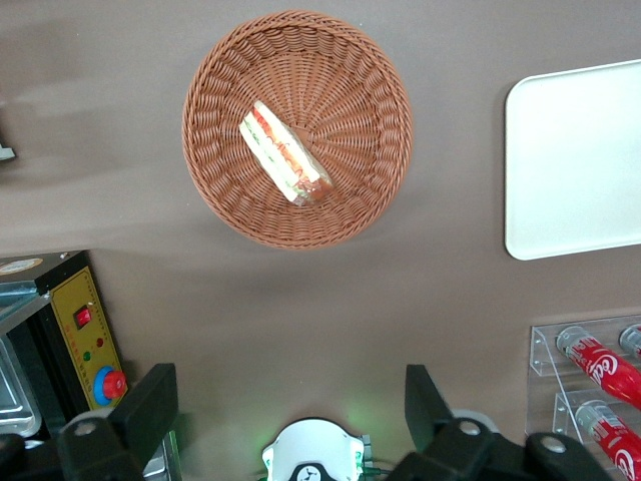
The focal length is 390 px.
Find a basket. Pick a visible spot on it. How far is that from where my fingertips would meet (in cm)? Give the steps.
Where the fingertips would meet: at (294, 370), depth ≈ 16.3 cm
Basket: at (324, 77), depth ≈ 50.9 cm
Ahead = object depth - fingertip depth = 50.9 - 16.3 = 34.6 cm
Right of the fingertips ≈ 1.3 cm
Down from the fingertips ≈ -27.3 cm
Straight-line distance = sqrt(ahead^2 + right^2 + down^2) = sqrt(34.6^2 + 1.3^2 + (-27.3)^2) = 44.1 cm
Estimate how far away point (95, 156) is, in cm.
55.3
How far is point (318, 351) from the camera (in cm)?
66.4
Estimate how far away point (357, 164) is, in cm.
54.9
